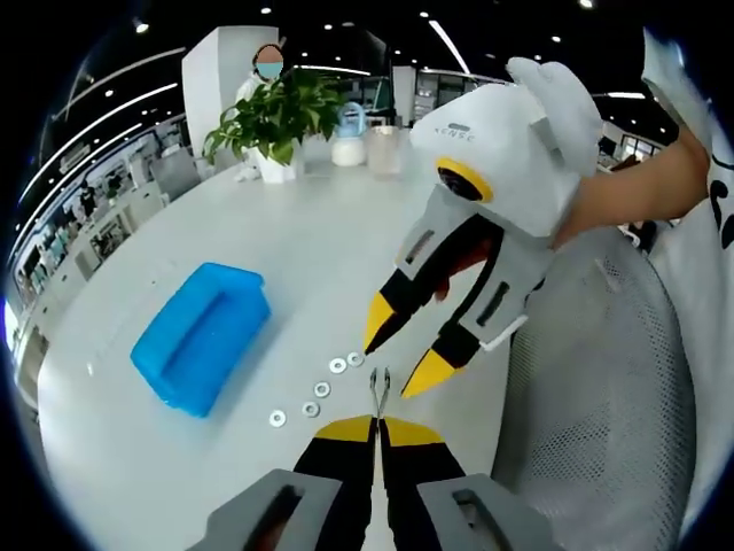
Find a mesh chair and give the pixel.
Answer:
(598,379)

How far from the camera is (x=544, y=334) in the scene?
23.7 centimetres

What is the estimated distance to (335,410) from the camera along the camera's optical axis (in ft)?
0.65

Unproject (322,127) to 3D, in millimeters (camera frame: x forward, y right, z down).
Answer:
(522, -154, -452)

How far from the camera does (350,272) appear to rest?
1.055ft

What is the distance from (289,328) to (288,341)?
0.056 ft

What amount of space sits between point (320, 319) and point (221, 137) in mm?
571

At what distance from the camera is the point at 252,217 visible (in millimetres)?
456

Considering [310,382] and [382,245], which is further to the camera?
[382,245]

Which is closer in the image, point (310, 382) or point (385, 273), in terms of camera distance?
point (310, 382)

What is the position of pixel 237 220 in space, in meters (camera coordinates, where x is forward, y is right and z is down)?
(0.451, -0.315, -0.168)

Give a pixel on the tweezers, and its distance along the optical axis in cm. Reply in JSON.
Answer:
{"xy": [379, 405], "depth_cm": 20.0}

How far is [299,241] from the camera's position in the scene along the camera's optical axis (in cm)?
37.7

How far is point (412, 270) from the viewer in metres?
0.16

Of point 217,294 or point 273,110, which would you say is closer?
point 217,294

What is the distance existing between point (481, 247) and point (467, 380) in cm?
13.2

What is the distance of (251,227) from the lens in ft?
1.38

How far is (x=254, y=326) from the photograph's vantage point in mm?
245

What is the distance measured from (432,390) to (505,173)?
0.629 ft
